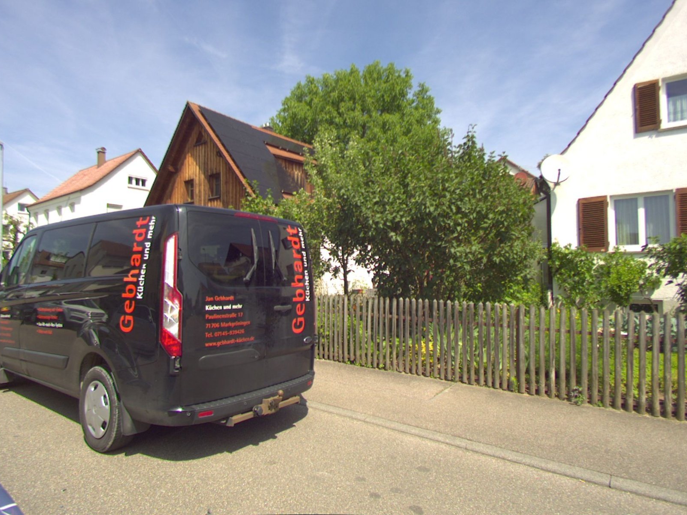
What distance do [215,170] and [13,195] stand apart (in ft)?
136

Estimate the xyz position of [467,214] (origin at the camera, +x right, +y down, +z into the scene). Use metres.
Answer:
(1.80, -0.61, 6.39)

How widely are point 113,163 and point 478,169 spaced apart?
3577 cm

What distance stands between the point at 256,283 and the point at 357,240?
414 centimetres

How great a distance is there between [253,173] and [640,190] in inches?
555

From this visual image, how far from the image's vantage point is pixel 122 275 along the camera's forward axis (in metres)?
3.15

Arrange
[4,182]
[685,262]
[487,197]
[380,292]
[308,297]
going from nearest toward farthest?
[308,297]
[487,197]
[380,292]
[685,262]
[4,182]

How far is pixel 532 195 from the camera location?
6.01m

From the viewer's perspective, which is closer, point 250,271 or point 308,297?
point 250,271

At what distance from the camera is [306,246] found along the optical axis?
13.7 ft

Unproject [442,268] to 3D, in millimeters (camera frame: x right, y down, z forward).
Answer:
(1445, 150, 6394)

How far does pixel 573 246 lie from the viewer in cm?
1184

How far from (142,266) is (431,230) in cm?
437

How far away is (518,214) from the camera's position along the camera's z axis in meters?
6.03

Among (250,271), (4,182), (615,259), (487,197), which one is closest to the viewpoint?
(250,271)

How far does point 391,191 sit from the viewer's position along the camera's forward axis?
659 cm

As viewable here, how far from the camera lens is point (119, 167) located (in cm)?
3180

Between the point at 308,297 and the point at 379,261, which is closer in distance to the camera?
the point at 308,297

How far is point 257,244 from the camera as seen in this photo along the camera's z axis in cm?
351

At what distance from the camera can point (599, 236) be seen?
38.0ft

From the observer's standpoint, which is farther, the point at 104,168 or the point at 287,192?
the point at 104,168

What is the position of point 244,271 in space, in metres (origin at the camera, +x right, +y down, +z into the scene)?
(-0.78, 0.10, 3.30)

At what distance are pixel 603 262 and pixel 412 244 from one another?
7.71 meters
